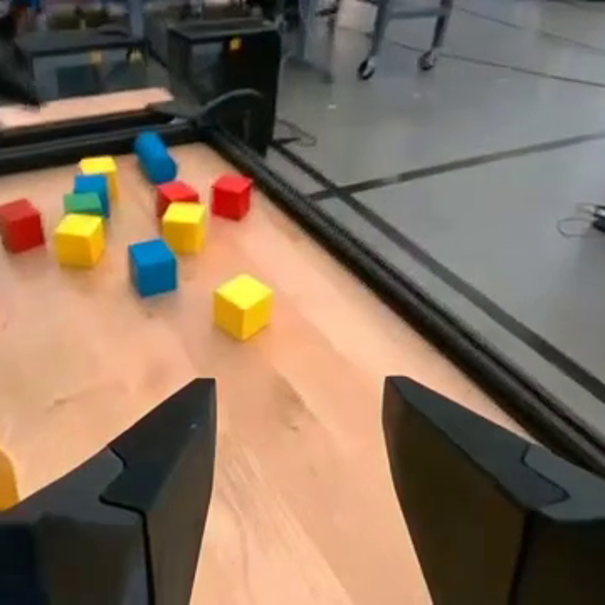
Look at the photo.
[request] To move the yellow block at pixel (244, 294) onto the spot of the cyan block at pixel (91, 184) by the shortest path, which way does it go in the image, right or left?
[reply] left
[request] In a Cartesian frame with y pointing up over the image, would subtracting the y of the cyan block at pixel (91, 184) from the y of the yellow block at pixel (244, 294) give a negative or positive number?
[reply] negative
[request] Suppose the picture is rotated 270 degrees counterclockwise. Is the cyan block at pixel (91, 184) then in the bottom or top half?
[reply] top
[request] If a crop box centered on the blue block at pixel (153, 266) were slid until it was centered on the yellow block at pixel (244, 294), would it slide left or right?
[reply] right
